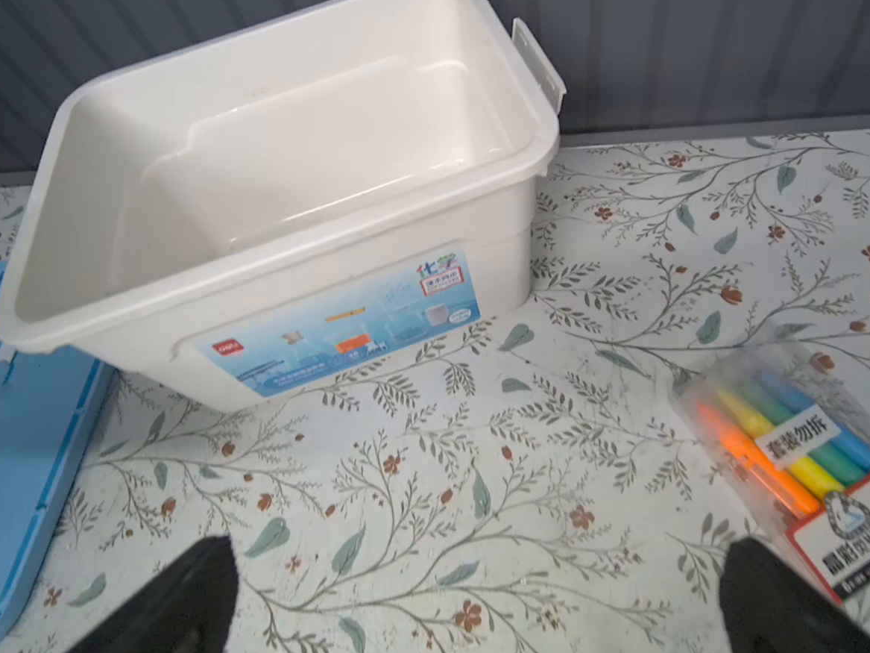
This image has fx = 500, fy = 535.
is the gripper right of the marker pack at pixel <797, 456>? No
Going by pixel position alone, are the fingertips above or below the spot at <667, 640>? Above
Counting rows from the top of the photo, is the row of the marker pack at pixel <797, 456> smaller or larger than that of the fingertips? Smaller
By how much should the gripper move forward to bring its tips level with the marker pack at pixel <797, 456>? 0.168 metres
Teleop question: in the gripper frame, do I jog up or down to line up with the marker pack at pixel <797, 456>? Down
